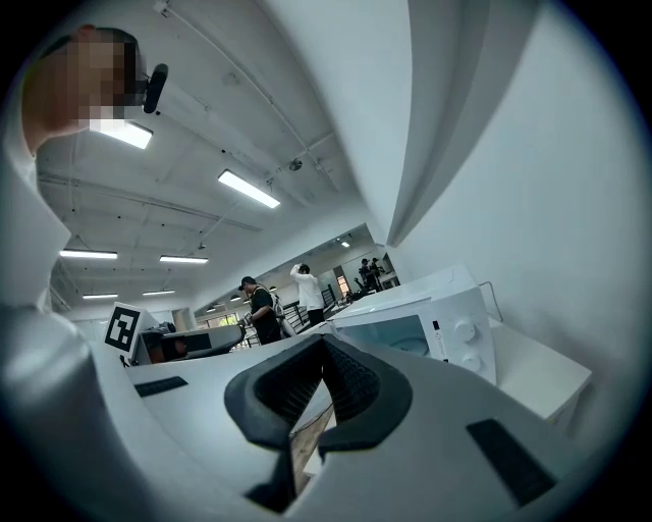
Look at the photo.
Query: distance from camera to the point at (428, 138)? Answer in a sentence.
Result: Its depth is about 0.40 meters.
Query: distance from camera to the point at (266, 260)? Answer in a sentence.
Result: Its depth is about 3.83 meters.
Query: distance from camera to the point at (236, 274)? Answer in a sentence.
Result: Its depth is about 4.12 meters.
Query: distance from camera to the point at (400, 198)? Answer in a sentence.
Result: Its depth is about 0.87 meters.
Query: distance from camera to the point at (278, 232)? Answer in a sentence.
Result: Its depth is about 3.73 meters.
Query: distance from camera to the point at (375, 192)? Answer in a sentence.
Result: Its depth is about 1.43 meters.
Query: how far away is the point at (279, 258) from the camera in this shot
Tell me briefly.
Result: Roughly 3.69 meters.
